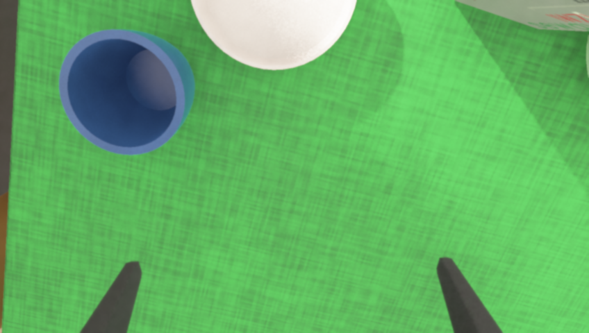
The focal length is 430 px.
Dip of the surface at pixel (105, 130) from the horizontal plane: 87°
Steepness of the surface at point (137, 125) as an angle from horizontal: 80°
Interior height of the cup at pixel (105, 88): 0.040 m
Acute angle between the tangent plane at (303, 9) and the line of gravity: 90°
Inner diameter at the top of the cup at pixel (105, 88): 0.040 m
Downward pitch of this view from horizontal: 71°
